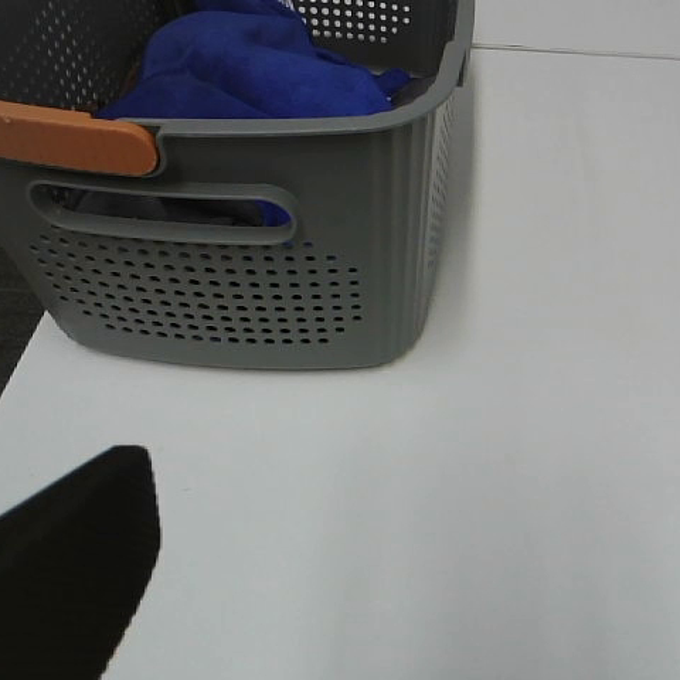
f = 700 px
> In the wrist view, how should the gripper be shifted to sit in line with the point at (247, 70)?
Left: 4.7 inches / up: 2.2 inches.
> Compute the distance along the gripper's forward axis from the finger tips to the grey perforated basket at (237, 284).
About 9.6 inches.
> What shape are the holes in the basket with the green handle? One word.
Orange
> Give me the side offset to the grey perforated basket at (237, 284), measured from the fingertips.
Left: 3.9 inches.
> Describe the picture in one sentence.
A grey perforated plastic basket with an orange handle and blue fabric inside sits on a white surface, with a dark gripper part at the lower left.
